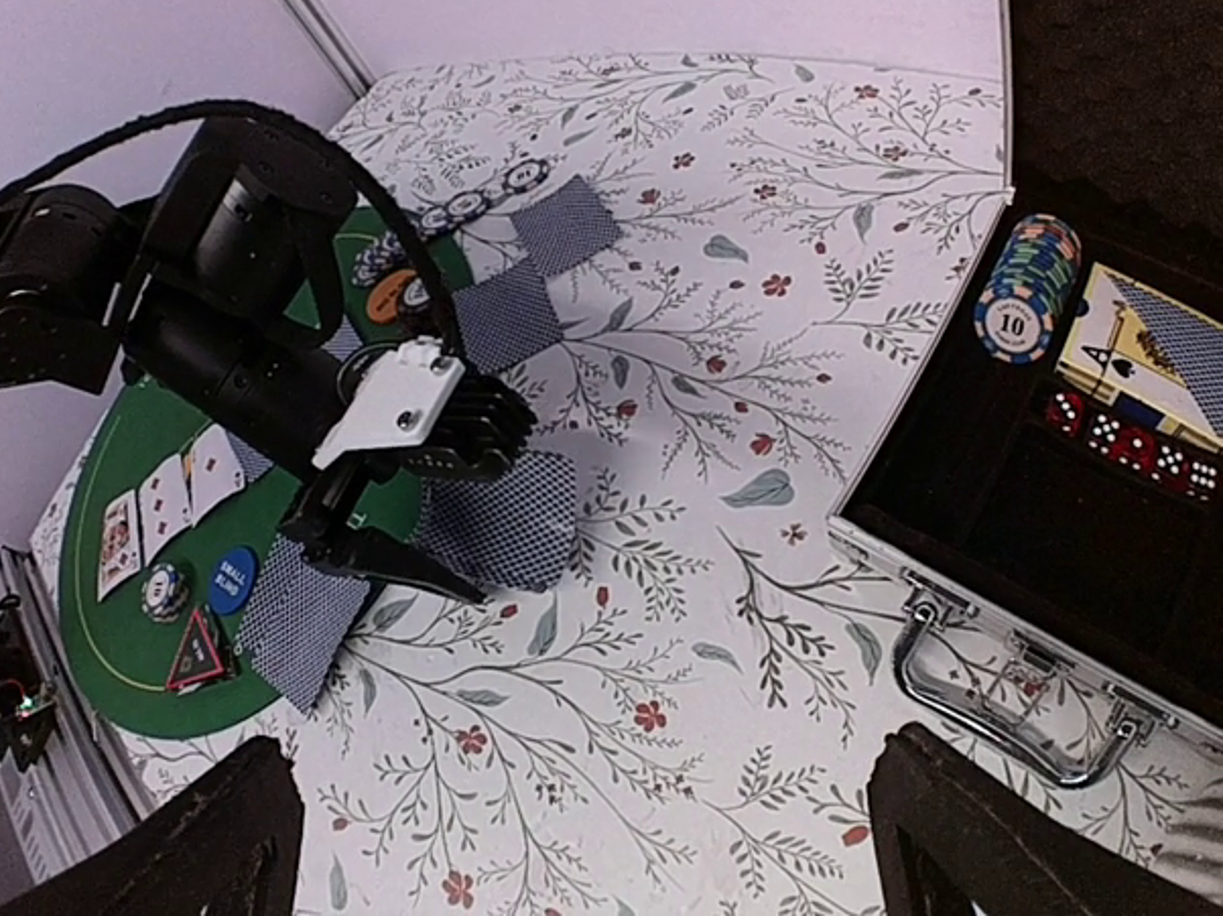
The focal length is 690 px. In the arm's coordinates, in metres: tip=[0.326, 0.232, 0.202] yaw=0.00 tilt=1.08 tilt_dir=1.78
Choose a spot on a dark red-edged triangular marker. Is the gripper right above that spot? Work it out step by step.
Dark red-edged triangular marker: pixel (200, 663)
Where the gripper would land: (767, 806)
Offset right in the picture ≈ -0.333 m
Offset up in the picture ≈ 0.083 m
Picture right, in the arm's axes = (cos(yaw), sin(yaw)) = (cos(0.00), sin(0.00)) = (1.000, 0.000)
Picture up, in the arm's axes = (-sin(yaw), cos(yaw)) = (0.000, 1.000)
Move = offset right × picture right + offset up × picture up = -0.333 × (1.000, 0.000) + 0.083 × (0.000, 1.000) = (-0.333, 0.083) m
Goal = tip + move = (0.326, 0.232) + (-0.333, 0.083) = (-0.007, 0.315) m
Length of the move = √((-0.333)² + 0.083²) = 0.343 m
Lined up (within 0.02 m)? 0.343 ≥ 0.02, so no
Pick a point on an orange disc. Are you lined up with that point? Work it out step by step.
Orange disc: pixel (376, 315)
Where the gripper would land: (767, 806)
Offset right in the picture ≈ -0.229 m
Offset up in the picture ≈ 0.337 m
Picture right, in the arm's axes = (cos(yaw), sin(yaw)) = (cos(0.00), sin(0.00)) = (1.000, 0.000)
Picture up, in the arm's axes = (-sin(yaw), cos(yaw)) = (0.000, 1.000)
Move = offset right × picture right + offset up × picture up = -0.229 × (1.000, 0.000) + 0.337 × (0.000, 1.000) = (-0.229, 0.337) m
Goal = tip + move = (0.326, 0.232) + (-0.229, 0.337) = (0.097, 0.569) m
Length of the move = √((-0.229)² + 0.337²) = 0.407 m
Lined up (within 0.02 m)? 0.407 ≥ 0.02, so no
